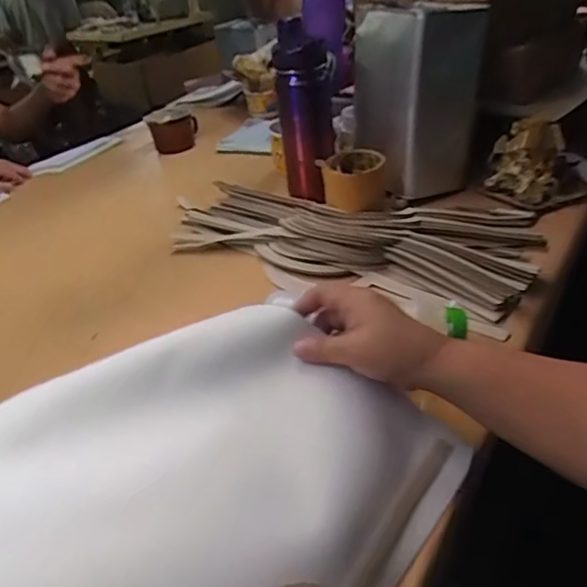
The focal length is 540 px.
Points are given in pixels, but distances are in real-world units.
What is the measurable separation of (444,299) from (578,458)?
227 mm

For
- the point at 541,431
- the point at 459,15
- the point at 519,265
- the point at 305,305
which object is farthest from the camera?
the point at 459,15

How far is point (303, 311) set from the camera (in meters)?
0.415

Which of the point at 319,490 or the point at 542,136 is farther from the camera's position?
the point at 542,136

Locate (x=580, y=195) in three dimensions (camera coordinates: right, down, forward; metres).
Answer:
(0.372, -0.127, 0.699)

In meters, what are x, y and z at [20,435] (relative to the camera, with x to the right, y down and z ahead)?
(-0.186, 0.097, 0.364)

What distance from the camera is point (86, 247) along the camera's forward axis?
810 mm

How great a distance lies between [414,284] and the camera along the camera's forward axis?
570 mm

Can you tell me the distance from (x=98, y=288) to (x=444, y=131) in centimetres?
51.9

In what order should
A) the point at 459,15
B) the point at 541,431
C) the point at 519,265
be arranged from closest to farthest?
the point at 541,431
the point at 519,265
the point at 459,15

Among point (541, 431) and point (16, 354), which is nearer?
point (541, 431)

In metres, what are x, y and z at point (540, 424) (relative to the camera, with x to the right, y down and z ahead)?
(0.159, 0.084, 0.348)

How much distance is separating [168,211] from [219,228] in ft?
0.440

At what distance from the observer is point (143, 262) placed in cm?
68.3

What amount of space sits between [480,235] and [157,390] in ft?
1.413

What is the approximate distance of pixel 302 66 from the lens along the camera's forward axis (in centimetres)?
65.1

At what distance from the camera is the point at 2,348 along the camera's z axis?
24.26 inches

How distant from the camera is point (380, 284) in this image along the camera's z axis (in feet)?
1.915

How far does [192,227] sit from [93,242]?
185mm

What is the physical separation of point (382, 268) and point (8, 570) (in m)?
0.437

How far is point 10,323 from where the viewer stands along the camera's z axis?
2.209 ft

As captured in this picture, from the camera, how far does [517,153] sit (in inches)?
27.21

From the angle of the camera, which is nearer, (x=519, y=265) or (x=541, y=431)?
(x=541, y=431)
